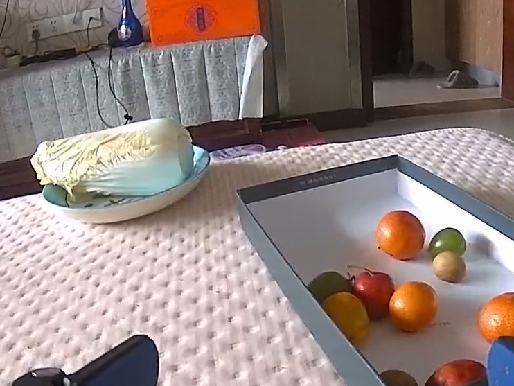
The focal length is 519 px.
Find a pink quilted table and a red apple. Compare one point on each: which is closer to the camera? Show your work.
Pink quilted table: at (49, 285), depth ~ 41.7 cm
Red apple: at (373, 291), depth ~ 34.1 cm
Comparison: 34.1 < 41.7
Answer: red apple
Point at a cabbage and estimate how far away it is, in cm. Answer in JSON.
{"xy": [118, 160], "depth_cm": 53.4}
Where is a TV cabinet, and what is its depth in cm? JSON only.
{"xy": [105, 98], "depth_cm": 174.3}
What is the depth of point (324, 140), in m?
2.274
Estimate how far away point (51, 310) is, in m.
0.381
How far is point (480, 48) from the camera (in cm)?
322.2
